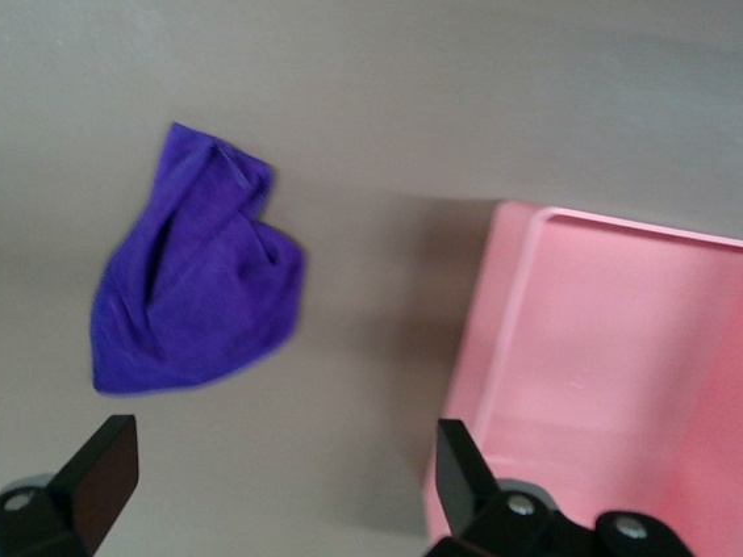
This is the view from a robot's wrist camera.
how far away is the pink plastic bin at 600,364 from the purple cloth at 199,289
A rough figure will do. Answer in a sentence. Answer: The pink plastic bin at 600,364 lies at a distance from the purple cloth at 199,289 of about 14 in.
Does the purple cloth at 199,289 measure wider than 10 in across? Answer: No.
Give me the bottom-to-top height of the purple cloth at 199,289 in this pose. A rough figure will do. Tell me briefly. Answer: The purple cloth at 199,289 stands 1 in high.
